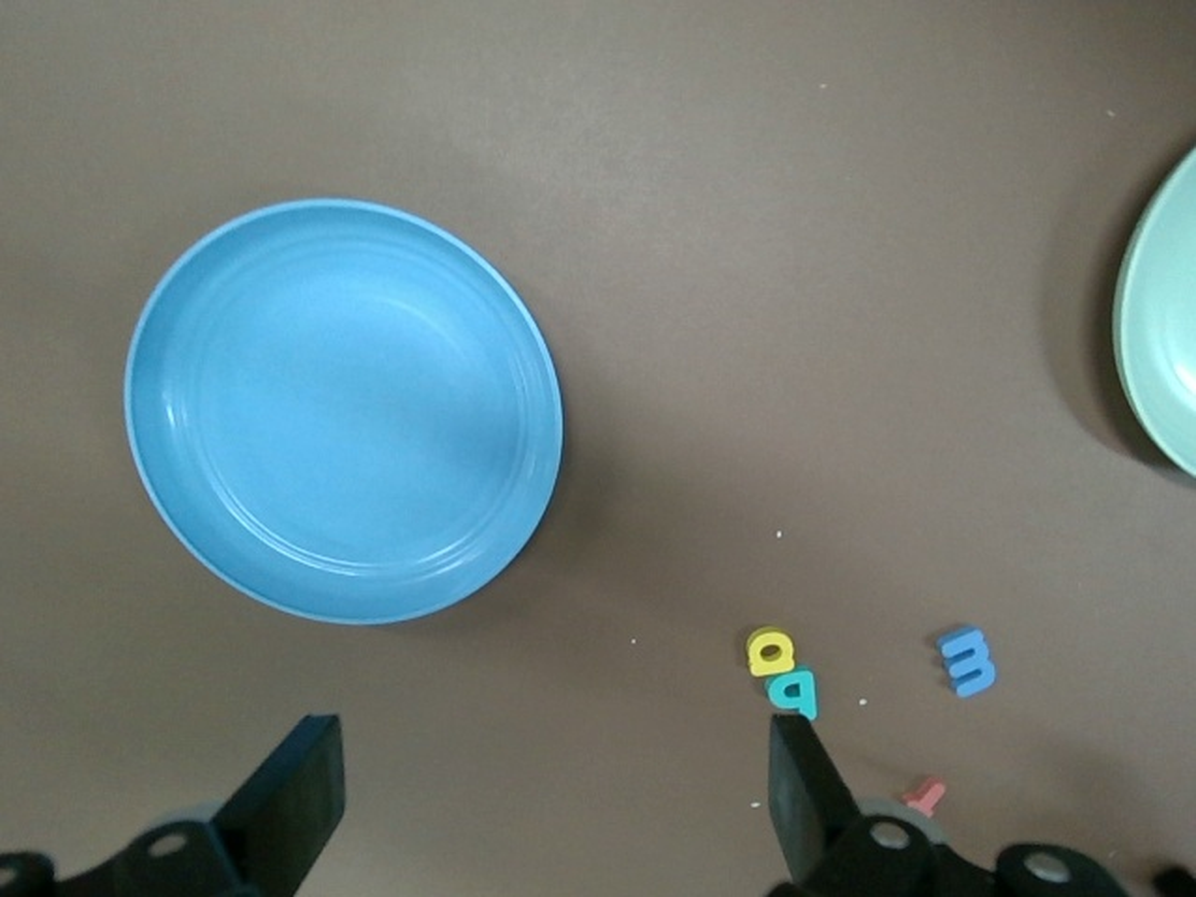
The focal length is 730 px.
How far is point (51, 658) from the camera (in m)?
0.377
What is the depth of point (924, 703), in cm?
40.5
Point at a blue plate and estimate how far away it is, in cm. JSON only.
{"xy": [227, 526], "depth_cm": 34.9}
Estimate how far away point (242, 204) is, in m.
0.331
